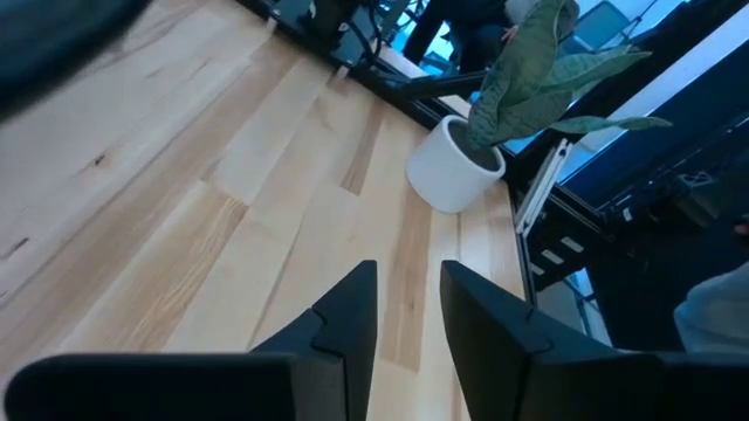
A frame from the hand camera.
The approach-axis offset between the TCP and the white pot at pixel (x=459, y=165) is 0.31 m.
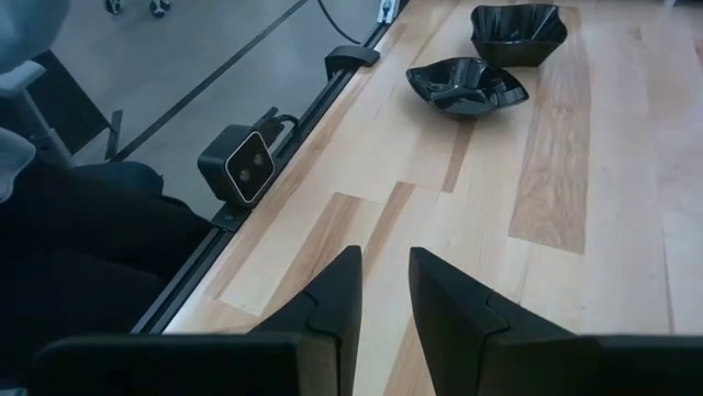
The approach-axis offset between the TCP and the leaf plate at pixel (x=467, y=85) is 0.25 m.
